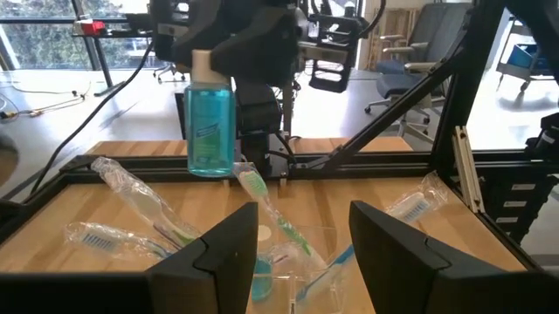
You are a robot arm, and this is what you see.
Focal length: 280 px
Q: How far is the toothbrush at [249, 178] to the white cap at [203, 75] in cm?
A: 9.6 cm
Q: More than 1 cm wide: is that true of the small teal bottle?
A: Yes
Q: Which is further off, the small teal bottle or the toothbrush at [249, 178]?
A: The toothbrush
